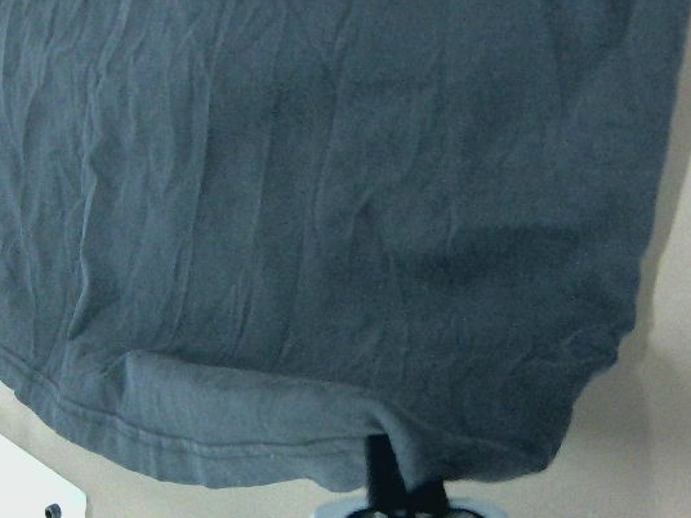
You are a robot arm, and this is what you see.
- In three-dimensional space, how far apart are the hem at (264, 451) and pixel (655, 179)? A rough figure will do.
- 161 millimeters
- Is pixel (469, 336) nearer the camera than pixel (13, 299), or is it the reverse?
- Pixel (469, 336)
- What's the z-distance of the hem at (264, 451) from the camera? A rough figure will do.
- 216 millimeters
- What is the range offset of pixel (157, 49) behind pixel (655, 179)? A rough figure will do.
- 112 millimeters
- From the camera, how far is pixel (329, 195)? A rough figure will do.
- 248 millimeters
